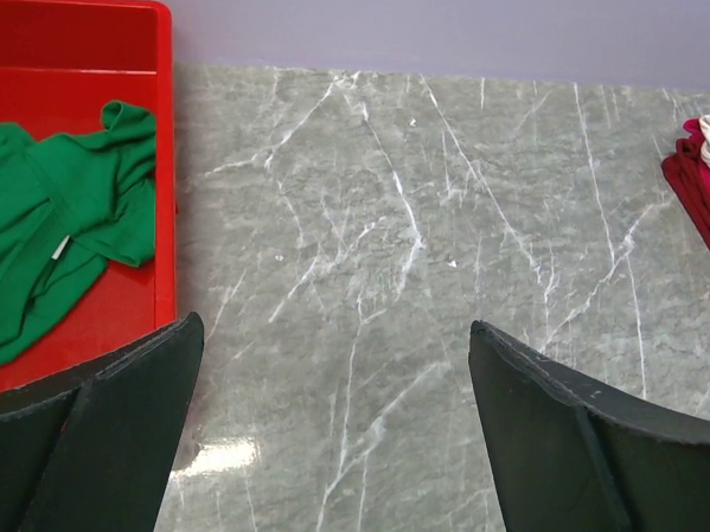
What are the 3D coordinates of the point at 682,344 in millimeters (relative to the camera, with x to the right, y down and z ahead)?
(348, 83, 488)

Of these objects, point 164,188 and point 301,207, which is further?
point 301,207

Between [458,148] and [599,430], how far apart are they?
53.0 centimetres

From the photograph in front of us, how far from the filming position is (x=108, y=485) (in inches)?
3.65

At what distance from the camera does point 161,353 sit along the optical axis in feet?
0.385

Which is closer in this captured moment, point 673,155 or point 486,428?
point 486,428

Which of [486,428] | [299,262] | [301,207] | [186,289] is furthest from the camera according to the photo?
[301,207]

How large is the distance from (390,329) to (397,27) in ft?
1.224

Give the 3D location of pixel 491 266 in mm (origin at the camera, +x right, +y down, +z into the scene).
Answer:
(144, 0, 490)

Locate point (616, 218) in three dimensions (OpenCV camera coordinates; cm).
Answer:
(31.7, -5.7, 56.0)

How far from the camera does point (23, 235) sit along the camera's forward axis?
0.380 metres

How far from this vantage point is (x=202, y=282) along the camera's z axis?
42.0 cm

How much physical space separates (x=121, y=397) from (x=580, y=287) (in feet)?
1.630

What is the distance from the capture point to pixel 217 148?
0.497 meters

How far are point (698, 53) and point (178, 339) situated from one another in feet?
2.770

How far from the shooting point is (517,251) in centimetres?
50.6

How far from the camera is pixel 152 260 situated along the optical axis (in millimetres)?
417

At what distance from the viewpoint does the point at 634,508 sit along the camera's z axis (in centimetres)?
6.2

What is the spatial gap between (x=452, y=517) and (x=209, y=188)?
37.3 cm

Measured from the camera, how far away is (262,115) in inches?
20.95

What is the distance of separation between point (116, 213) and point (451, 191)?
1.136 feet

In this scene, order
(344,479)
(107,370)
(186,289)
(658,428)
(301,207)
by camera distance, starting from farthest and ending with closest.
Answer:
(301,207) → (186,289) → (344,479) → (107,370) → (658,428)
